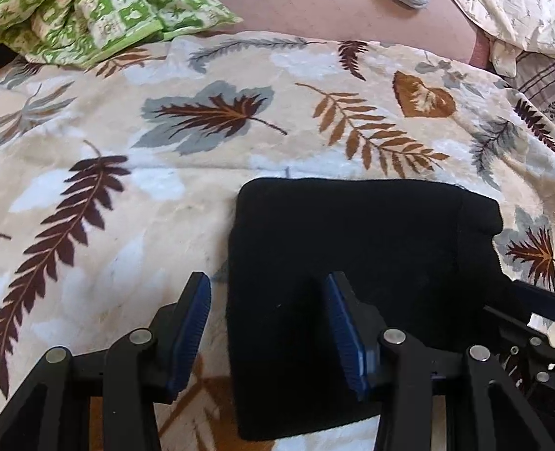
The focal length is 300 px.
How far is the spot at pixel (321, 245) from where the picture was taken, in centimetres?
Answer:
Depth: 16.4 cm.
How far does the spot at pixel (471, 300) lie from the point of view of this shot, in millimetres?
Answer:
151 mm.
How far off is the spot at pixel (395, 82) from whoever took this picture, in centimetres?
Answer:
That's 39.0 cm.
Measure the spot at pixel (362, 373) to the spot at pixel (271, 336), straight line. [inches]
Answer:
Somewhere around 2.8 in.
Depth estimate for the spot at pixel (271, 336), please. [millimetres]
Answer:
Depth: 136 mm.
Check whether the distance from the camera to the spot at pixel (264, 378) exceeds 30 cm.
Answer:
No
